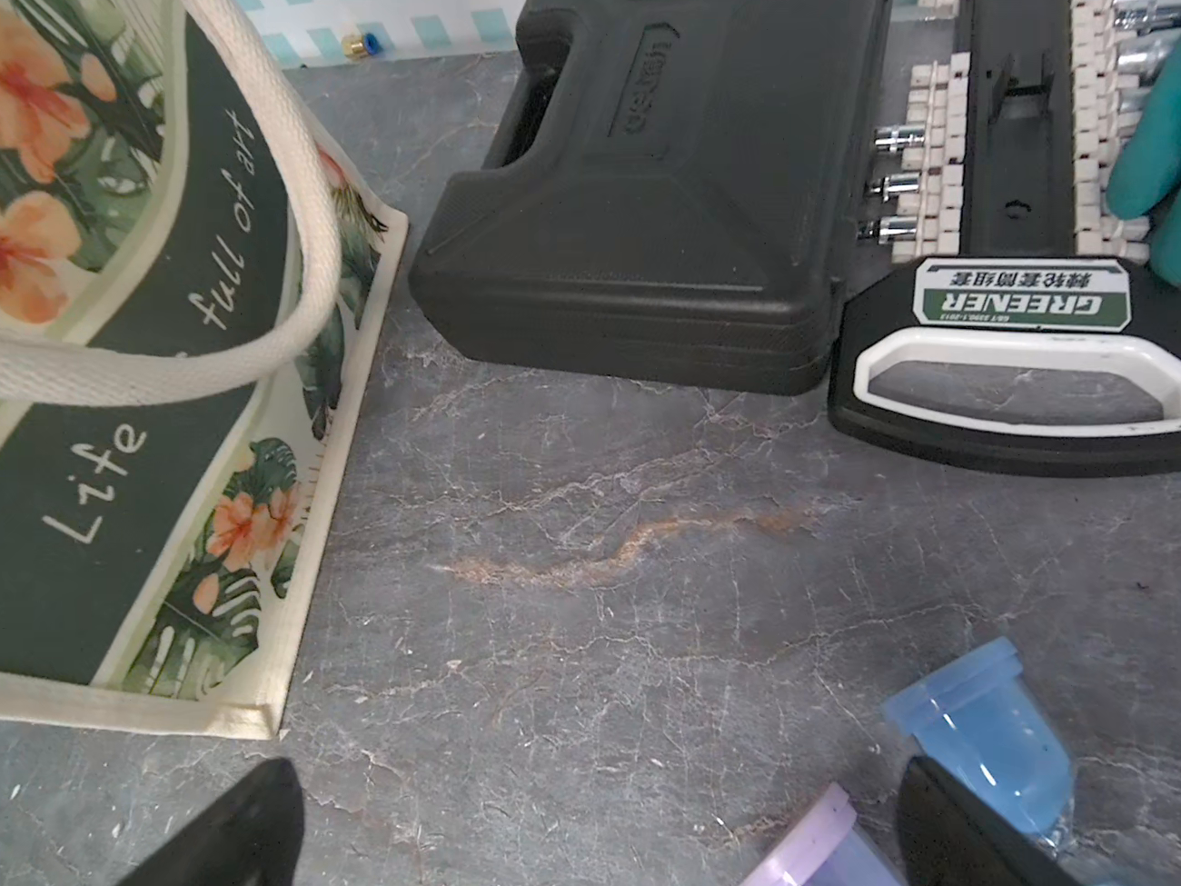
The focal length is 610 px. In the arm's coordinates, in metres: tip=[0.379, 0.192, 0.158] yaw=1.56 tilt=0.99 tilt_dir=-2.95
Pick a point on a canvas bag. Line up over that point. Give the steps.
Canvas bag: at (73, 252)
Going straight down, the gripper lands at: (724, 811)
Offset right in the image ≈ -0.164 m
Offset up in the image ≈ 0.139 m
Image right, in the arm's axes = (cos(yaw), sin(yaw)) = (cos(1.56), sin(1.56)) = (0.011, 1.000)
Image up, in the arm's axes = (-sin(yaw), cos(yaw)) = (-1.000, 0.011)
Move = offset right × image right + offset up × image up = -0.164 × (0.011, 1.000) + 0.139 × (-1.000, 0.011) = (-0.141, -0.162) m
New position = tip + move = (0.379, 0.192) + (-0.141, -0.162) = (0.238, 0.030) m
Length of the move = √((-0.141)² + (-0.162)²) = 0.215 m
Lined up before moving (within 0.02 m)? 0.215 ≥ 0.02, so no
